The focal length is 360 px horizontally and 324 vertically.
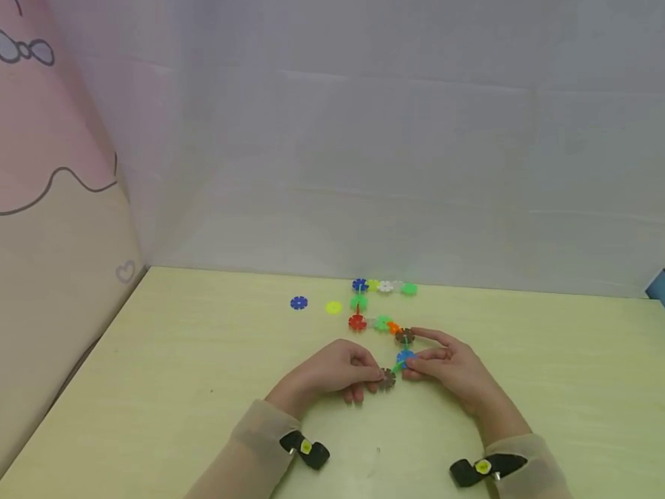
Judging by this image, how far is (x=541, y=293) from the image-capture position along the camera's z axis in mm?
663

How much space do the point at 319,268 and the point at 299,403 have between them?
0.285 m

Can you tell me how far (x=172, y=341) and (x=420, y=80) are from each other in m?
0.589

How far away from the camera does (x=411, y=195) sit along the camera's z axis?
576 millimetres

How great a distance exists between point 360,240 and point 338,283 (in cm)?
11.2

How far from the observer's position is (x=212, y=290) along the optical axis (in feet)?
2.307

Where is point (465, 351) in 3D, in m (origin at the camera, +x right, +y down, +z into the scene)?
(0.195, 0.166, 0.525)

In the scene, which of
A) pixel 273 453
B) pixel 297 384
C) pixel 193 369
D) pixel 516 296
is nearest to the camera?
pixel 273 453

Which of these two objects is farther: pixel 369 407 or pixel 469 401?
pixel 369 407

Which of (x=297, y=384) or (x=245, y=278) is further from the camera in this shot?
(x=245, y=278)

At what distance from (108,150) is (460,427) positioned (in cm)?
74.3

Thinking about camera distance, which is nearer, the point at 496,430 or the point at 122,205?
the point at 496,430

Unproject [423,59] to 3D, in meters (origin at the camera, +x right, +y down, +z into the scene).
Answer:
(0.112, -0.258, 0.436)

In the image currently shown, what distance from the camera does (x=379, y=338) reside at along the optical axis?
60.5 cm

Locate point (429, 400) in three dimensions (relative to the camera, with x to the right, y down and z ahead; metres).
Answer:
(0.144, 0.248, 0.532)

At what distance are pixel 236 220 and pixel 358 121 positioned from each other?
0.959ft

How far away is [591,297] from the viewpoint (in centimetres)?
65.6

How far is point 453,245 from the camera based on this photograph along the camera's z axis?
24.86 inches

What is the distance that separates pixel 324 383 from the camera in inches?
18.98

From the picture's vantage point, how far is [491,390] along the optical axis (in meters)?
0.469

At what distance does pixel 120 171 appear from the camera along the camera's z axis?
25.97 inches

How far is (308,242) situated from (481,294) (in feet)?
1.119

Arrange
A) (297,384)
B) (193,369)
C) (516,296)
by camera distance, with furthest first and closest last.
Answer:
(516,296) → (193,369) → (297,384)
